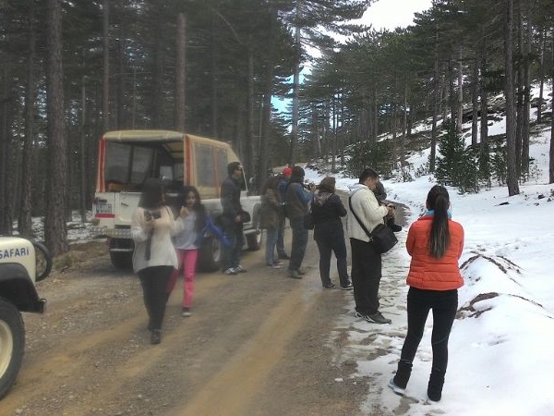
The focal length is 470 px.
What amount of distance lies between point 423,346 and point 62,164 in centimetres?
1091

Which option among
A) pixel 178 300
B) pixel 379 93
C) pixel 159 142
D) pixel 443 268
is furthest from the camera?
pixel 379 93

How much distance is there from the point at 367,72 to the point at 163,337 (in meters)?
47.2

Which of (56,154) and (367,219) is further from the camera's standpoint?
(56,154)

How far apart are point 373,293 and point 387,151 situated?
116ft

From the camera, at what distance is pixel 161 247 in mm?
5733

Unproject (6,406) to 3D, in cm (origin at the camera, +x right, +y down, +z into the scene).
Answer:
(-229, 168, 411)

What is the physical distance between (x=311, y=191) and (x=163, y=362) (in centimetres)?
600

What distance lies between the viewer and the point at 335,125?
224ft

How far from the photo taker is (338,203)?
7324 mm

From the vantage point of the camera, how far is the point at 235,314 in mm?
6612

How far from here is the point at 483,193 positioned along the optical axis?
20.3 metres

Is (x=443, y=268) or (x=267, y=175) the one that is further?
(x=267, y=175)

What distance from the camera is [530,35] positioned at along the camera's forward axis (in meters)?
24.5

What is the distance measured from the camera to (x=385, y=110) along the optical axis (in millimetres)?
67127

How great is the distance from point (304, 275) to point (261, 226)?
60.3 inches

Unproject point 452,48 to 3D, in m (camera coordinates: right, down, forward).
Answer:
(14.97, -13.56, 38.87)

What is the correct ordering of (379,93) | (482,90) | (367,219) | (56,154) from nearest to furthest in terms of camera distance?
(367,219), (56,154), (482,90), (379,93)

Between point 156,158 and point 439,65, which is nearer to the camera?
point 156,158

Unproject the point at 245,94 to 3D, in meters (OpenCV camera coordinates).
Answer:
(-2.26, -8.14, 33.81)

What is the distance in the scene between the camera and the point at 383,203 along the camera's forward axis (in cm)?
644

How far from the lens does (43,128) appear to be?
3187 cm

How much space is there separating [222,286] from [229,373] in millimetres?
3614
